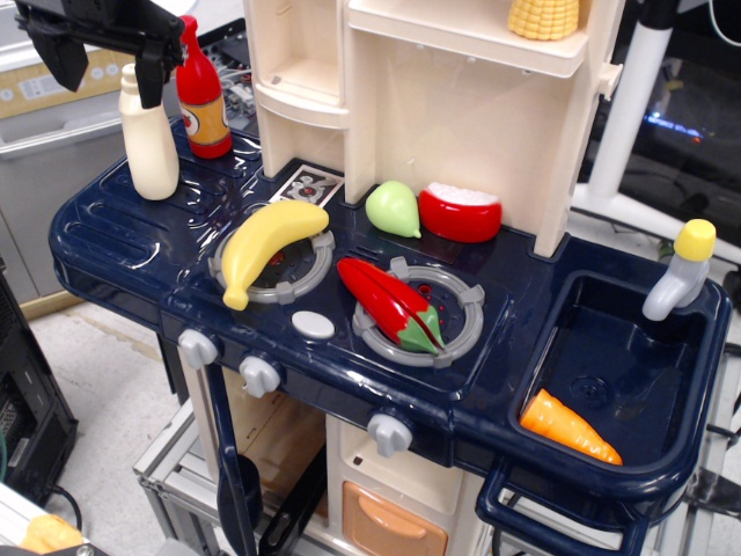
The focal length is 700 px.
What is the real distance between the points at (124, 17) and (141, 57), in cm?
2.3
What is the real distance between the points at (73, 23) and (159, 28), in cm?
5.8
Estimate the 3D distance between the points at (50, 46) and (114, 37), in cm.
3.9
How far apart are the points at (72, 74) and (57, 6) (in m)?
0.058
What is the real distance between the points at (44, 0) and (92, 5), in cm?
3.7
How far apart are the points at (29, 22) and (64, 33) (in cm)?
2.0
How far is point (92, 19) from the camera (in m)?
0.399
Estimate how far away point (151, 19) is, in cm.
40.9
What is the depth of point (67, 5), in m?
0.392
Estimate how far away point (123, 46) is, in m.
0.425
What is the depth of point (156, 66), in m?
0.421
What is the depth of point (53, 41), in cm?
41.8
